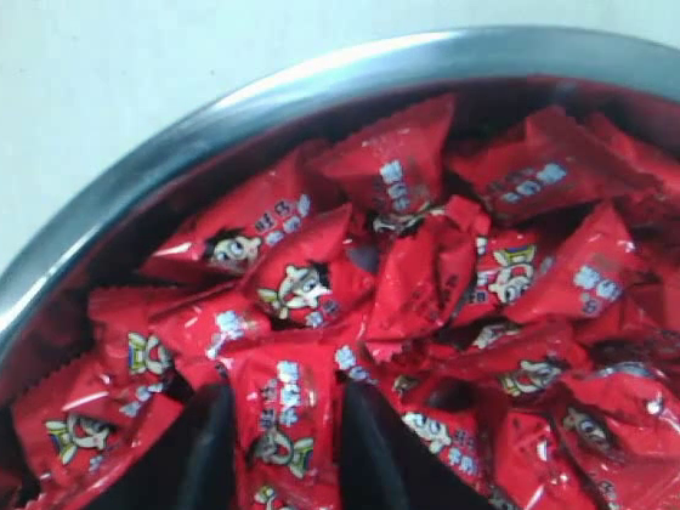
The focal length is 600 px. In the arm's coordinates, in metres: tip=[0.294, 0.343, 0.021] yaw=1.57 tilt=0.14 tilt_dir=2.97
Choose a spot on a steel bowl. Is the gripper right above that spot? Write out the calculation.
Steel bowl: pixel (28, 327)
Spot straight below the gripper: (288, 422)
Offset right in the picture ≈ -0.048 m
Offset up in the picture ≈ 0.021 m
Picture right, in the arm's axes = (cos(yaw), sin(yaw)) = (cos(1.57), sin(1.57)) = (0.001, 1.000)
Picture up, in the arm's axes = (-sin(yaw), cos(yaw)) = (-1.000, 0.001)
Move = offset right · picture right + offset up · picture up = -0.048 · (0.001, 1.000) + 0.021 · (-1.000, 0.001) = (-0.021, -0.048) m
Goal = tip + move = (0.294, 0.343) + (-0.021, -0.048) = (0.273, 0.295) m
Distance to move = √((-0.021)² + (-0.048)²) = 0.052 m
Lined up (within 0.02 m)? 0.052 ≥ 0.02, so no
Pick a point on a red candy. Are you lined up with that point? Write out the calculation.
Red candy: pixel (549, 164)
Spot straight below the gripper: (288, 422)
Offset right in the picture ≈ 0.050 m
Offset up in the picture ≈ 0.052 m
Picture right, in the arm's axes = (cos(yaw), sin(yaw)) = (cos(1.57), sin(1.57)) = (0.001, 1.000)
Picture up, in the arm's axes = (-sin(yaw), cos(yaw)) = (-1.000, 0.001)
Move = offset right · picture right + offset up · picture up = 0.050 · (0.001, 1.000) + 0.052 · (-1.000, 0.001) = (-0.052, 0.050) m
Goal = tip + move = (0.294, 0.343) + (-0.052, 0.050) = (0.242, 0.393) m
Distance to move = √((-0.052)² + 0.050²) = 0.072 m
Lined up (within 0.02 m)? 0.072 ≥ 0.02, so no
